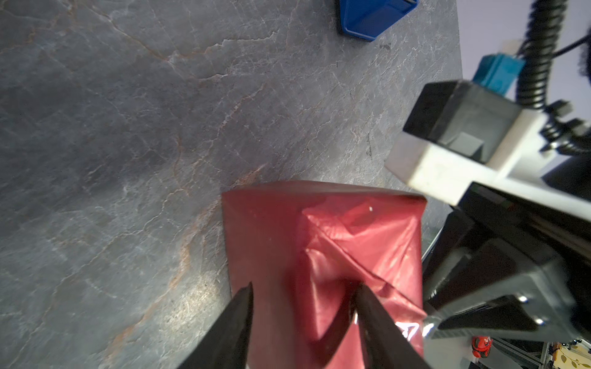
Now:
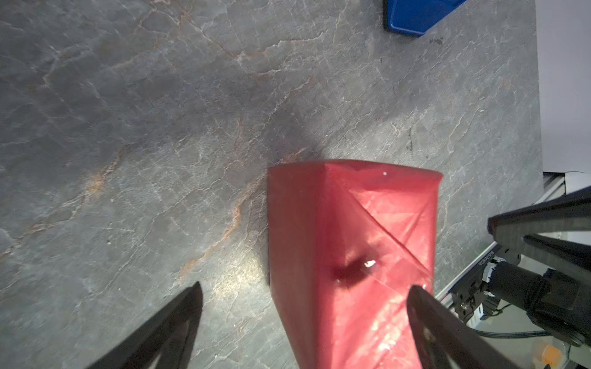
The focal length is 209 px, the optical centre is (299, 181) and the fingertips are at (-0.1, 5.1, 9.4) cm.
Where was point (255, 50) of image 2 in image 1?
[192, 50]
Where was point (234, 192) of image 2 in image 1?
[178, 229]
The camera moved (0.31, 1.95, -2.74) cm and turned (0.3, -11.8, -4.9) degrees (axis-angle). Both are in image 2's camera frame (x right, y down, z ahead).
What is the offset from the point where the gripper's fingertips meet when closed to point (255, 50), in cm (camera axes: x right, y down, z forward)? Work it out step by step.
Match in image 1: (192, 50)
Lens distortion: small
With the camera's turn undone = (192, 50) rotated by (-0.3, 11.8, 4.9) degrees = (252, 55)
Shift in y = 55 - 50 = 5 px, too small to triangulate
Depth: about 20.1 cm
Right of the camera: about -4.3 cm
Down from the camera: about -11.8 cm
Offset = (right, down, depth) - fingertips = (-4.3, -11.8, 20.1) - (-0.1, 5.1, 9.4) = (-4.2, -16.9, 10.7) cm
Would closing now pinch that exact spot? no
